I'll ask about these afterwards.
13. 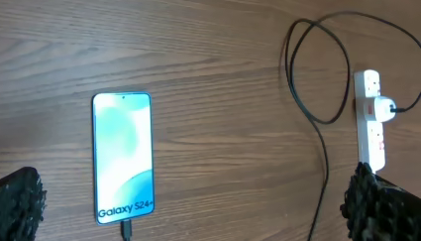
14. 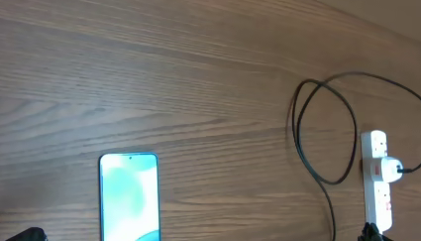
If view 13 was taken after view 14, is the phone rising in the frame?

yes

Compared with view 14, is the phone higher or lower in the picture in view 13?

higher

